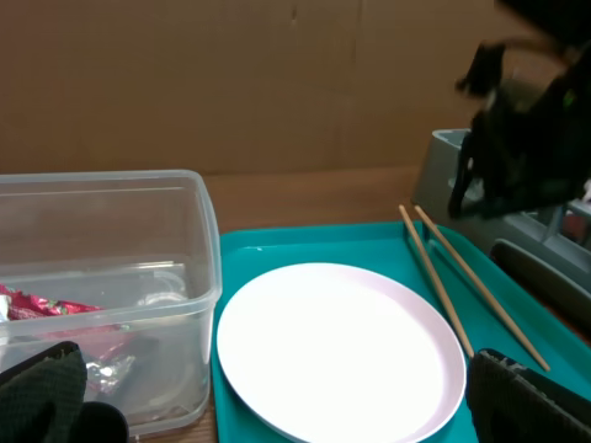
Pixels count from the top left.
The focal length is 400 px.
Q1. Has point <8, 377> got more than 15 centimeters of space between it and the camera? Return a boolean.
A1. False

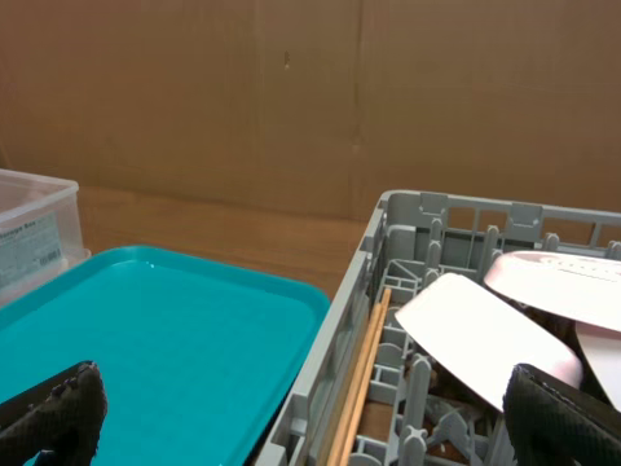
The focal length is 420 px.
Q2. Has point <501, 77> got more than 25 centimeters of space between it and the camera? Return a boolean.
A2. True

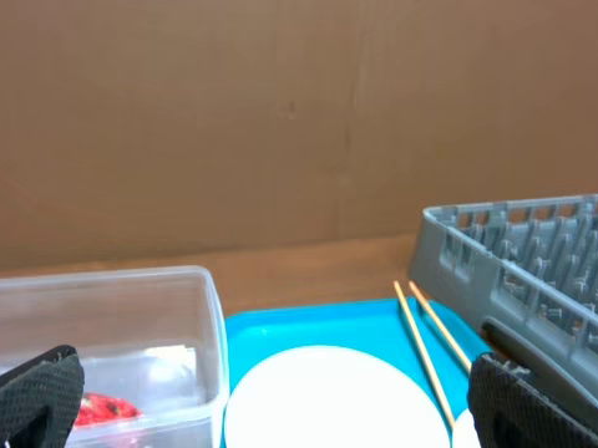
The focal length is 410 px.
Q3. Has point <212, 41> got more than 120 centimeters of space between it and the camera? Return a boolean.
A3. False

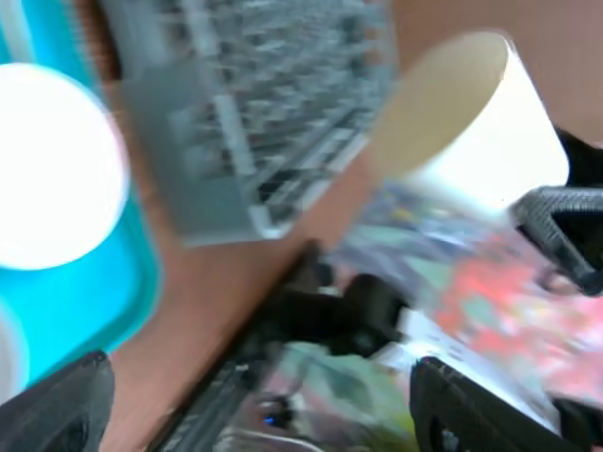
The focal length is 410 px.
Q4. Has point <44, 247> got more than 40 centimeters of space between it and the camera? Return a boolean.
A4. False

